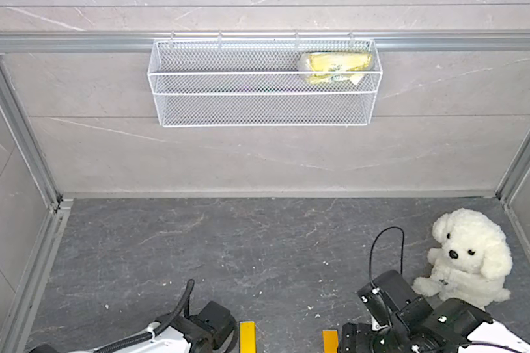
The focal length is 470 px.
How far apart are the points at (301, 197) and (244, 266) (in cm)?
26.2
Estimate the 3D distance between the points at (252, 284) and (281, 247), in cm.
12.7
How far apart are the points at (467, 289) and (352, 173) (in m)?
0.413
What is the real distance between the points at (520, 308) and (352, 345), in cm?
50.2
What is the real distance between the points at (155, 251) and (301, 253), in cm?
34.5
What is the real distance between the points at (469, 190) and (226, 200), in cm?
64.9
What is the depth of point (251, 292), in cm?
104.7
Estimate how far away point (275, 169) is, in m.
1.215
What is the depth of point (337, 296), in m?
1.042
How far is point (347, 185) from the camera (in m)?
1.255
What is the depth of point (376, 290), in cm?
63.5
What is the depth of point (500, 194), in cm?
126.2
